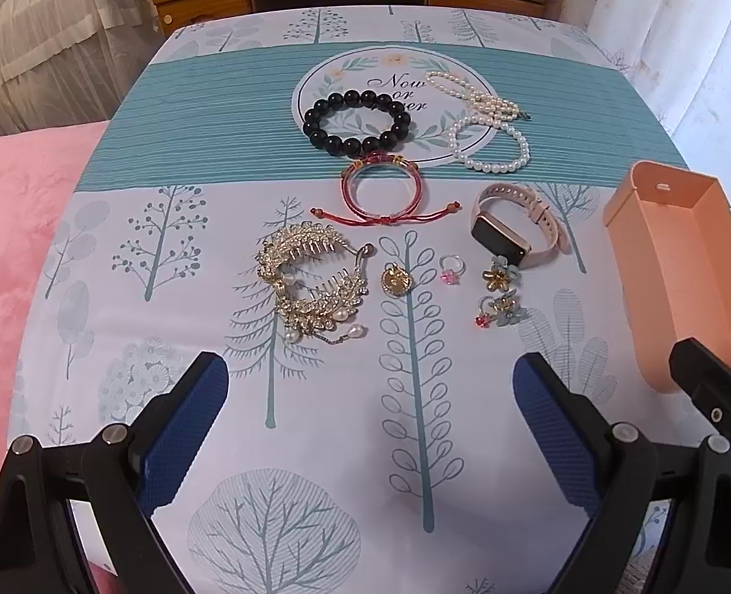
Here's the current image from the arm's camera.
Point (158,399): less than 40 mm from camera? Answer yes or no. no
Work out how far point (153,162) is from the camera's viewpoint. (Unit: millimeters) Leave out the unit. 293
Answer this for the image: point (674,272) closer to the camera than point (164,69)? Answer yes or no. yes
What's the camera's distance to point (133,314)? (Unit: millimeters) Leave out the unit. 231
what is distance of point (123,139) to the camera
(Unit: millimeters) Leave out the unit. 311
